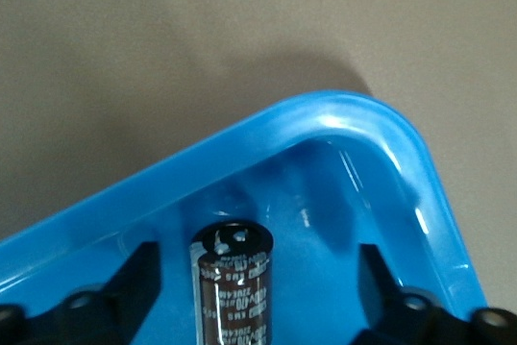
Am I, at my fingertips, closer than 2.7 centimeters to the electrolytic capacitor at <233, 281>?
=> no
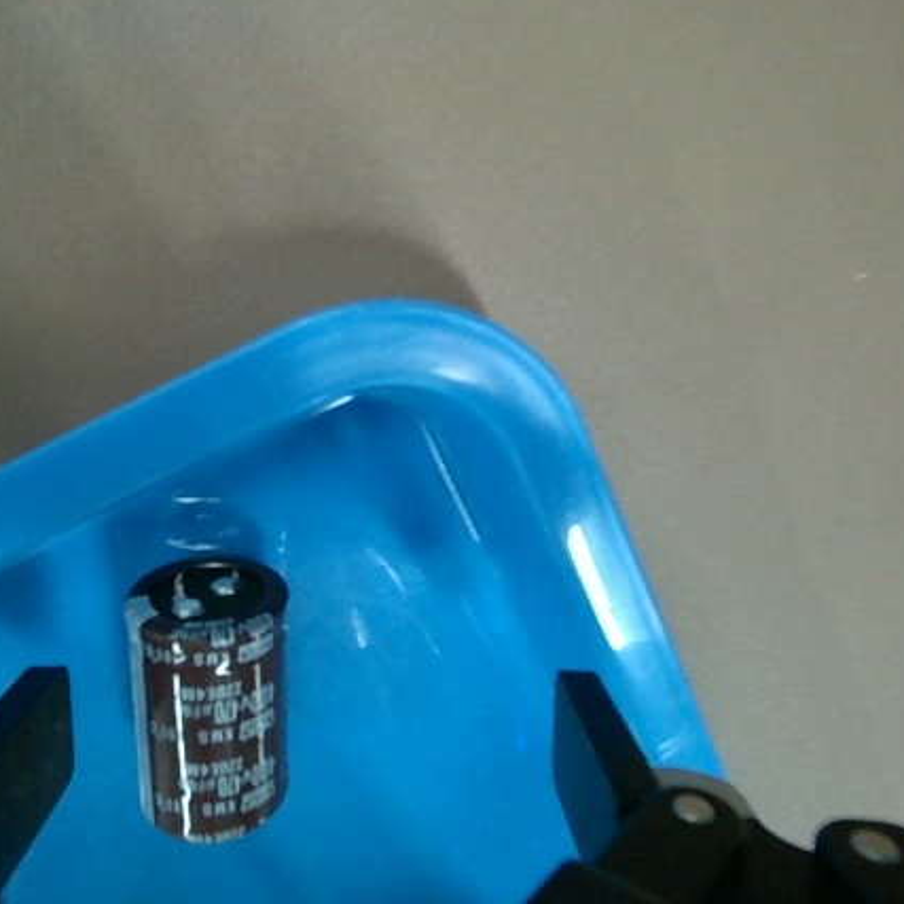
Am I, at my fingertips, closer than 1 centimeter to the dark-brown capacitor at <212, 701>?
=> no
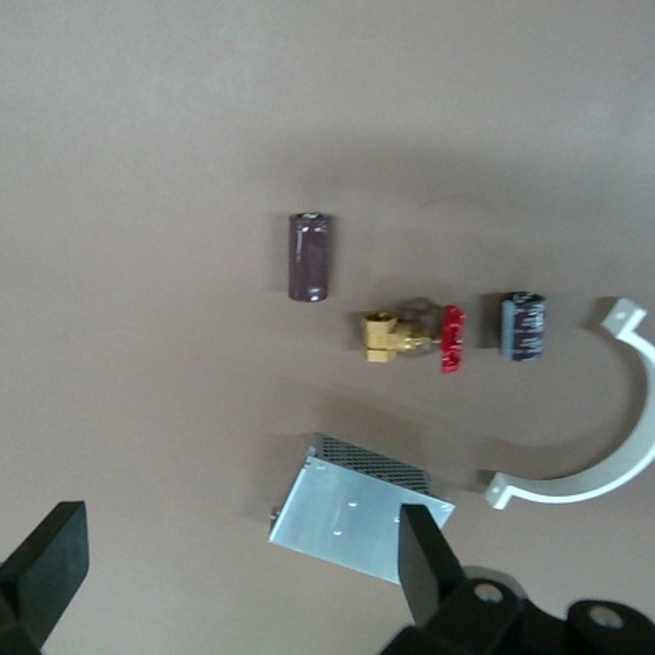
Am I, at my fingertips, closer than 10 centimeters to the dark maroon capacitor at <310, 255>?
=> no
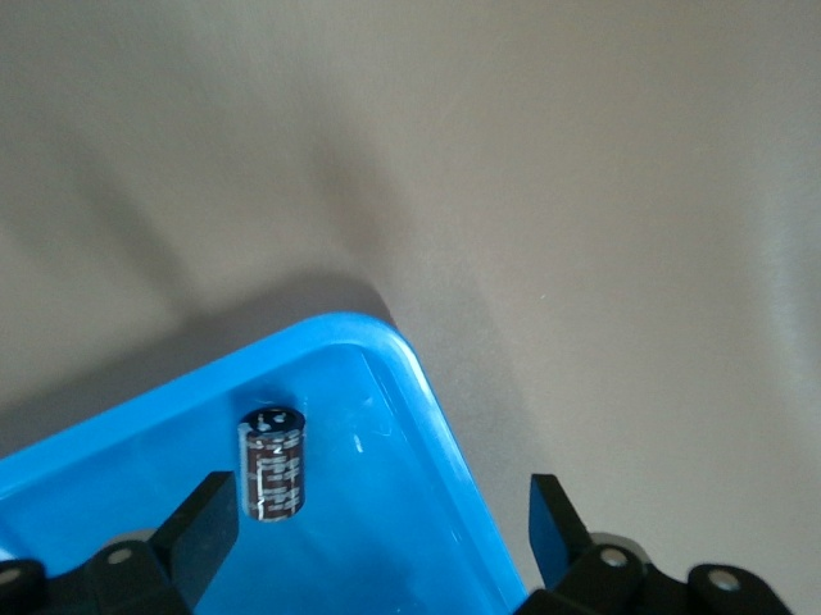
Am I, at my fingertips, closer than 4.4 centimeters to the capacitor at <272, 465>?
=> no
